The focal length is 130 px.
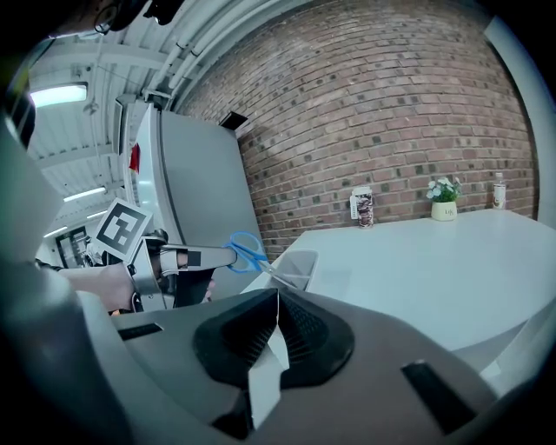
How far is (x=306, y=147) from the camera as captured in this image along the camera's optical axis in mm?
641

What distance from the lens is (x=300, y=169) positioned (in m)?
0.696

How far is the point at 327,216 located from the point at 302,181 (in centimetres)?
24.0

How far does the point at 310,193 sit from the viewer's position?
0.706 metres

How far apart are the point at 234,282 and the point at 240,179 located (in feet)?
1.955

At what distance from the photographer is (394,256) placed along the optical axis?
292 millimetres

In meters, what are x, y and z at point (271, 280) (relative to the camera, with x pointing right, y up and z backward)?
(-0.012, -0.111, -0.248)

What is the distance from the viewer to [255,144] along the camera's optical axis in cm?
78.1

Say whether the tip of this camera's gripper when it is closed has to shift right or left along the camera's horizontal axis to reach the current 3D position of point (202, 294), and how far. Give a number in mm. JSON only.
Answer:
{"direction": "left", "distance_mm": 107}

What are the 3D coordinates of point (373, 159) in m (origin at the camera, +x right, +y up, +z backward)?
(0.454, 0.304, -0.500)

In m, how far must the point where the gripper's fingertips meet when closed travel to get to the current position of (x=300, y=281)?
0.162

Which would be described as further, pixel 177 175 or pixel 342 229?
pixel 342 229

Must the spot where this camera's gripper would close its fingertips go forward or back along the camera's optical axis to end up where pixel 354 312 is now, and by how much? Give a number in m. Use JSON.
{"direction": "back", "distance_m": 0.045}

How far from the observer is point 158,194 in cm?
37.5

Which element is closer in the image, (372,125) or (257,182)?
(372,125)

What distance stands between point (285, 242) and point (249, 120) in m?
0.873

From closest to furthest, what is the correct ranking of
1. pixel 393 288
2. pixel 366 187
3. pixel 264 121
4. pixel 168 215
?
pixel 393 288
pixel 168 215
pixel 366 187
pixel 264 121

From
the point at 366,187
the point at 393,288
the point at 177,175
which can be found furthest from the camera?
the point at 366,187

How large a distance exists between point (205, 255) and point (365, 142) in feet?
2.453

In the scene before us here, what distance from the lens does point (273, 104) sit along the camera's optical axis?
641 millimetres

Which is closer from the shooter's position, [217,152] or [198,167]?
[198,167]

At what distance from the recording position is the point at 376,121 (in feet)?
1.421

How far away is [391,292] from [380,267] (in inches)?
3.71

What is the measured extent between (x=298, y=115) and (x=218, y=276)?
3.074ft

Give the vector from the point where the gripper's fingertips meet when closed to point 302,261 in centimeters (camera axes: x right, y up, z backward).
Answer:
(6.8, -3.6, -20.0)

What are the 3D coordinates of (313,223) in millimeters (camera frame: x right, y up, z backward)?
(208, 2, -748)

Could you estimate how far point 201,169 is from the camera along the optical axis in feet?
1.784
